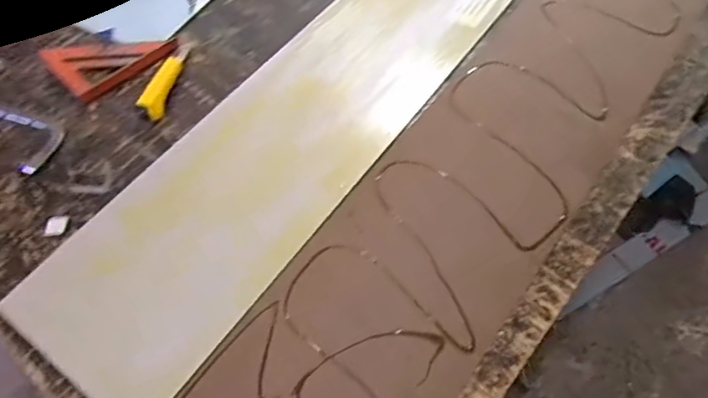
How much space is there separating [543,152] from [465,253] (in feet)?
0.62

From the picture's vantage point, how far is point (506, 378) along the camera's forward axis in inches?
22.29

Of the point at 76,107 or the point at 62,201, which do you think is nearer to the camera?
the point at 62,201

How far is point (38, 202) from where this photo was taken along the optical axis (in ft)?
2.37

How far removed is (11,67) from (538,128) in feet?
2.77

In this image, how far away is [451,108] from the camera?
0.75 meters

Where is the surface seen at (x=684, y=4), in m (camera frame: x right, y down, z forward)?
(0.520, -0.306, 0.832)

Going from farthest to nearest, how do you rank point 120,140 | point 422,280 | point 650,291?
point 650,291 > point 120,140 > point 422,280

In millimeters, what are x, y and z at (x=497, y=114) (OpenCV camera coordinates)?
(201, -119, 742)

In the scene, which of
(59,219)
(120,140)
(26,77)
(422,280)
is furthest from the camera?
(26,77)

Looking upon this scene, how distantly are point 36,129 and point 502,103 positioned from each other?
0.69 metres

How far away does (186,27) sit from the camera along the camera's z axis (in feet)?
3.04

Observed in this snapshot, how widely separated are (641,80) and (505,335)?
44.9cm

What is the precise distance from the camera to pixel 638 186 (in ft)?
2.26

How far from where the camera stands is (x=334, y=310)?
609mm

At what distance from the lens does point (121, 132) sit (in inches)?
30.98

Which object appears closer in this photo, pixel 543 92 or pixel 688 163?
pixel 543 92

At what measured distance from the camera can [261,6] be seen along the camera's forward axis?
0.93m

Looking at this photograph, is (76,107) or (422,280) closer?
(422,280)

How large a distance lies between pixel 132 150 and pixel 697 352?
4.823 feet

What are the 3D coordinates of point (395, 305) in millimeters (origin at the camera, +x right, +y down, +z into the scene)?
(47, 121, 599)

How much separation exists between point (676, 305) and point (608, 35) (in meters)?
1.00

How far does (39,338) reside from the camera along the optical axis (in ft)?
2.02
